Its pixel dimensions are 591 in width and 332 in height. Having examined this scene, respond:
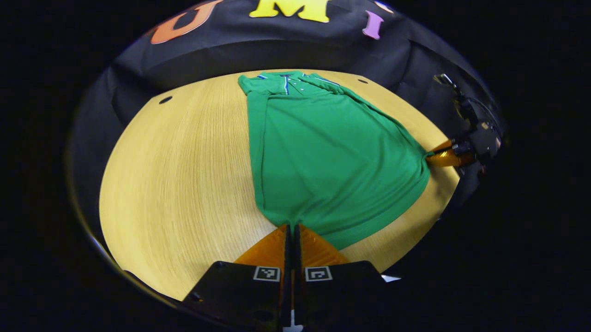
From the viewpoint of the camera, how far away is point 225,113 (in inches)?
9.60

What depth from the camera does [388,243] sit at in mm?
126

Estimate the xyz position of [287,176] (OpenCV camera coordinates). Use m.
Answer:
(-0.008, 0.010, 0.169)

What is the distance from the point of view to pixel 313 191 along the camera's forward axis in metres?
0.159

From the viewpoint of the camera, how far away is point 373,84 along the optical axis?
520 millimetres

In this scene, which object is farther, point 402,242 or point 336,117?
point 336,117

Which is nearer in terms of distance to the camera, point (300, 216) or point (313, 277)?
point (313, 277)

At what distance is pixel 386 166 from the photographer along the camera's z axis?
191mm

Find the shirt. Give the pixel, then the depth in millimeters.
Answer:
(323, 157), 193 millimeters

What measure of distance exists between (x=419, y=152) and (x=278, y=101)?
0.317 m

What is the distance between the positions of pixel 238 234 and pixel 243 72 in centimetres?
63.0

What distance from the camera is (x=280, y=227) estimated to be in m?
0.129

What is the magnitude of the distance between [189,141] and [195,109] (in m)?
0.138

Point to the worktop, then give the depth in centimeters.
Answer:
(184, 184), 14.6 centimeters

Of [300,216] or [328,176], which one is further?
[328,176]

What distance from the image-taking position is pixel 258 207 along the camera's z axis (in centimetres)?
14.2

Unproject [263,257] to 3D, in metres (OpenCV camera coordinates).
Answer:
(-0.021, 0.069, 0.083)

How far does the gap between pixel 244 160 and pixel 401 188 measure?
0.714 ft

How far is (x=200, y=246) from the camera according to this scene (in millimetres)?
107
